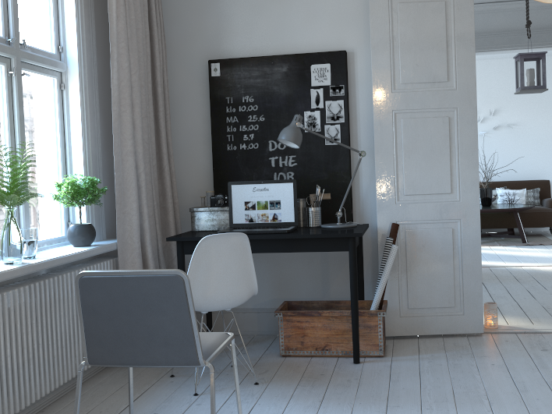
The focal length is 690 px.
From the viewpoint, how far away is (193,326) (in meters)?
2.45

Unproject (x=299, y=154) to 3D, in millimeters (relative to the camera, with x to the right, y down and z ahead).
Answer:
(156, -353, 4660)

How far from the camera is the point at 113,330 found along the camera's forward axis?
251 centimetres

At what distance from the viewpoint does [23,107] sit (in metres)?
3.58

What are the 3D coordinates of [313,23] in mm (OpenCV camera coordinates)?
(250, -1242, 4650)

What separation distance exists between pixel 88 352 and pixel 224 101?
254 cm

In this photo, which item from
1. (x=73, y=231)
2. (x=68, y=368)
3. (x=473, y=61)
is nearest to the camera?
(x=68, y=368)

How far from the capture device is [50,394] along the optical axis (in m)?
3.55

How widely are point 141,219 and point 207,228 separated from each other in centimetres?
47

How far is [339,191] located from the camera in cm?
462

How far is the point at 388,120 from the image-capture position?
14.5ft

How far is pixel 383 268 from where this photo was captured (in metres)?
4.30

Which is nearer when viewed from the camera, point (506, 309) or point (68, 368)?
point (68, 368)

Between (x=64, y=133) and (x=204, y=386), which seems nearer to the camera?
(x=204, y=386)

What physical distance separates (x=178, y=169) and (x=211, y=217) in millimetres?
591

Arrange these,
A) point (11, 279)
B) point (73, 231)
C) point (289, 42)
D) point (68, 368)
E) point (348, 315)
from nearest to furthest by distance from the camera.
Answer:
point (11, 279)
point (68, 368)
point (73, 231)
point (348, 315)
point (289, 42)

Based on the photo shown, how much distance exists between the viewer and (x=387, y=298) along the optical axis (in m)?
4.49

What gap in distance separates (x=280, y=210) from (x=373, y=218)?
69cm

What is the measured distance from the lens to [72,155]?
13.4 ft

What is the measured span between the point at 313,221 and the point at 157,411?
5.28ft

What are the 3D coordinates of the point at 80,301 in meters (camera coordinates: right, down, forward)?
(-0.70, 0.34, 2.50)

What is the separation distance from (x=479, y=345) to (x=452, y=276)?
18.6 inches

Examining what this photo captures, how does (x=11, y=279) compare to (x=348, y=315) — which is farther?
(x=348, y=315)
